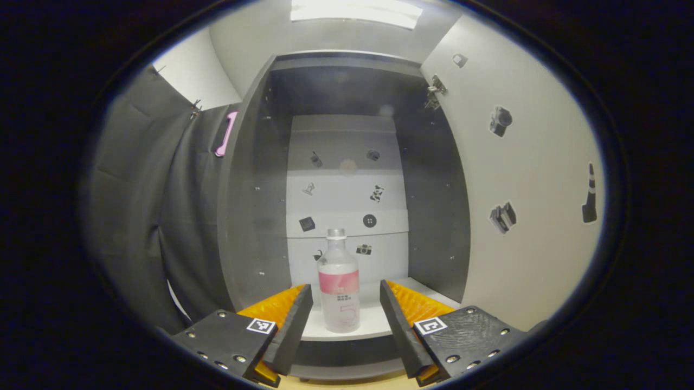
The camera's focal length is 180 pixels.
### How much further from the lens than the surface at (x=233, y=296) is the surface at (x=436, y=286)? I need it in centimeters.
16.5 cm.

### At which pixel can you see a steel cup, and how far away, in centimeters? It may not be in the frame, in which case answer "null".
null

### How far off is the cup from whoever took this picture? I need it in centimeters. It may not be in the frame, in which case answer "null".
null

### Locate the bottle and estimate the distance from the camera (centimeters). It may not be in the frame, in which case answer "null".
(x=339, y=286), 21.3 cm

